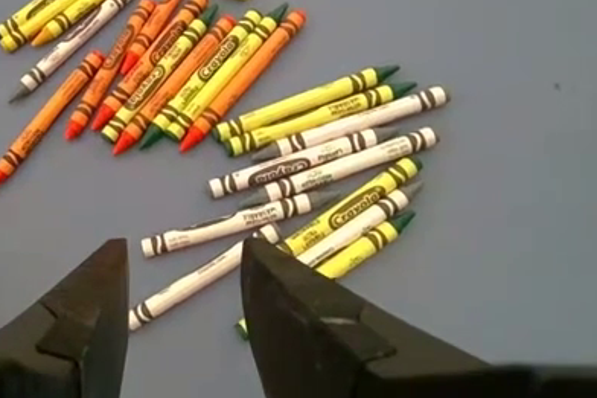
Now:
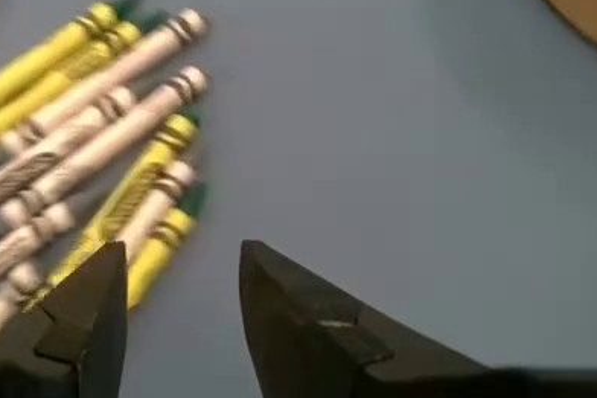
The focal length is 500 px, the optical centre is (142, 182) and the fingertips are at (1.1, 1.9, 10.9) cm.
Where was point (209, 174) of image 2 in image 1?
[419, 206]
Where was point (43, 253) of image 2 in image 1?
[282, 223]
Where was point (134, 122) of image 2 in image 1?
[373, 155]
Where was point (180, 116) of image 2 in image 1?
[408, 160]
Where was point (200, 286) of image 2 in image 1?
[392, 277]
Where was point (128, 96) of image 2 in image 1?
[373, 137]
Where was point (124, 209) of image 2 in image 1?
[349, 211]
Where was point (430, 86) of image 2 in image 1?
out of view
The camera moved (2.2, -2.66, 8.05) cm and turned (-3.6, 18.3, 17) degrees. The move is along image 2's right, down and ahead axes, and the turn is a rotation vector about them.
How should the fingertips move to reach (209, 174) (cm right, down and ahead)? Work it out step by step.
Match in image 1: (419, 206)
Lens distortion: small
With the camera's turn undone = (419, 206) rotated by (3.6, -18.3, -17) degrees = (230, 123)
Disparity in y = 123 − 174 = -51 px
Pixels from centre = 123 − 182 = -59 px
Depth = (focal length × move down − pixels from centre × move ahead) / disparity = (500 × (-2.66) − (-59) × 8.05) / (-51) = (-1330 − (-474.95)) / (-51) = -855.05 / (-51) = 16.8 cm
Right of the camera = (x − centre x) × depth / focal length = (209 − 142) × 16.8 / 500 = 2.3 cm
Down from the camera = (y − centre y) × depth / focal length = (174 − 182) × 16.8 / 500 = -0.3 cm
Offset = (right, down, depth) − fingertips = (2.3, -0.3, 16.8) − (1.1, 1.9, 10.9) = (1.2, -2.2, 5.9) cm
Between the fingers? no
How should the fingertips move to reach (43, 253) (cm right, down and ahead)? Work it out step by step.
Match in image 1: (282, 223)
Lens distortion: small
With the camera's turn undone = (282, 223) rotated by (3.6, -18.3, -17) degrees = (122, 173)
Disparity in y = 173 − 253 = -80 px
Pixels from centre = 173 − 182 = -9 px
Depth = (focal length × move down − pixels from centre × move ahead) / disparity = (500 × (-2.66) − (-9) × 8.05) / (-80) = (-1330 − (-72.45)) / (-80) = -1257.55 / (-80) = 15.7 cm
Right of the camera = (x − centre x) × depth / focal length = (43 − 142) × 15.7 / 500 = -3.1 cm
Down from the camera = (y − centre y) × depth / focal length = (253 − 182) × 15.7 / 500 = 2.2 cm
Offset = (right, down, depth) − fingertips = (-3.1, 2.2, 15.7) − (1.1, 1.9, 10.9) = (-4.2, 0.3, 4.8) cm
Between the fingers? no
